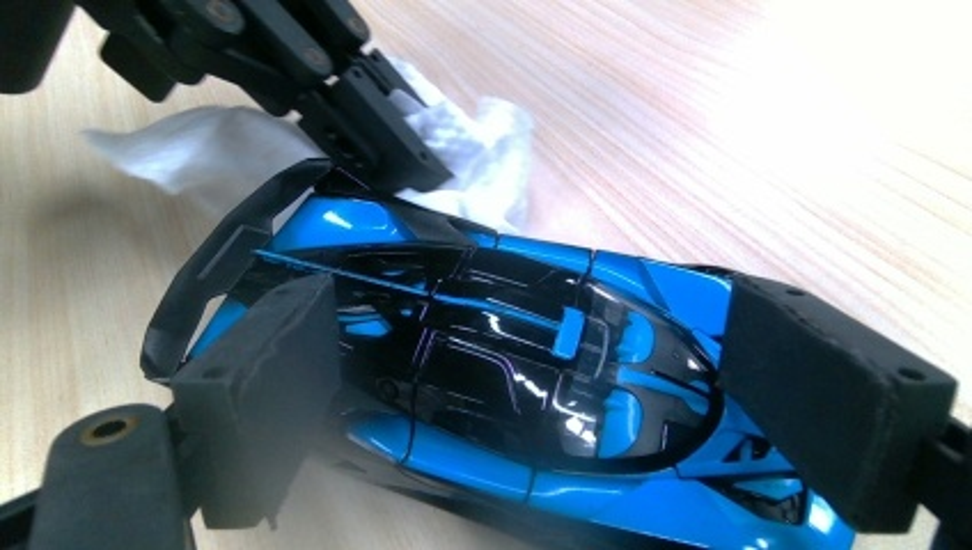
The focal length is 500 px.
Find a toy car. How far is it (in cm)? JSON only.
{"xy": [530, 402], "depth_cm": 9.7}
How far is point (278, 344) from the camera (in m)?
0.067
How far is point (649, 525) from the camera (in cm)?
8.8
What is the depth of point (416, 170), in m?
0.130
